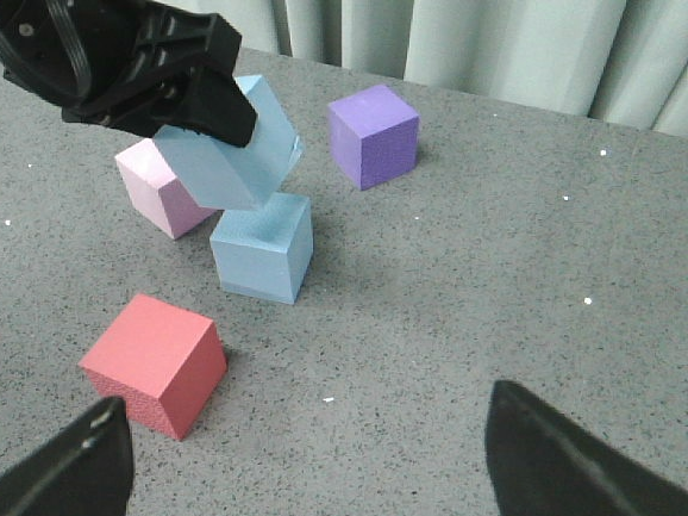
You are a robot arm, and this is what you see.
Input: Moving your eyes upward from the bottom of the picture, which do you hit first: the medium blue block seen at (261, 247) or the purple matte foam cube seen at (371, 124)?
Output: the medium blue block
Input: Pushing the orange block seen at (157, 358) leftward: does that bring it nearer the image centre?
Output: no
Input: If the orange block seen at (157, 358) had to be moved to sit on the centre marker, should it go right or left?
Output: right
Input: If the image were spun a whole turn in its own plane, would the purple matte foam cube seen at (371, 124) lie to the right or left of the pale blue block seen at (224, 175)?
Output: right
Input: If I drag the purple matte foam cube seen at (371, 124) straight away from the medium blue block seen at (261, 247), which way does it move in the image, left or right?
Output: right
